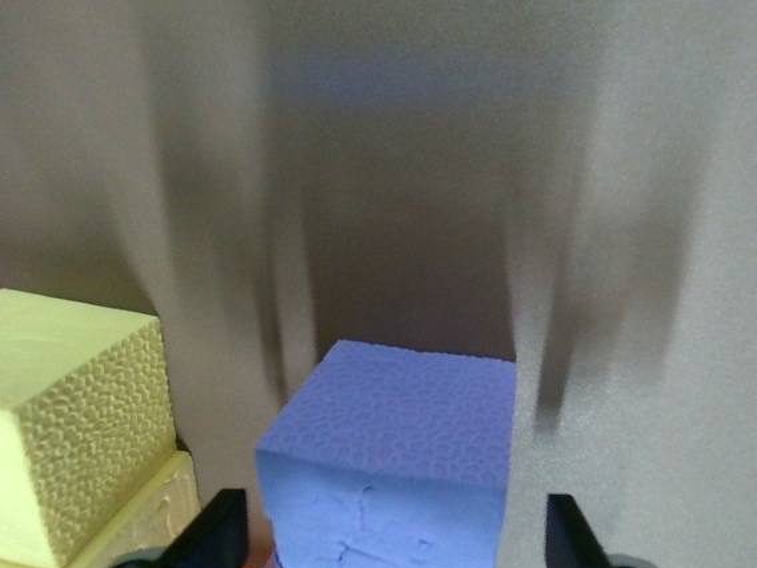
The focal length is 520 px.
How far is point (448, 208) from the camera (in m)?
0.146
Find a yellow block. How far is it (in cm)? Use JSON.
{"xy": [87, 427], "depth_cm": 15.6}
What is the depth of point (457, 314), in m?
0.159
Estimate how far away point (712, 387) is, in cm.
15.4
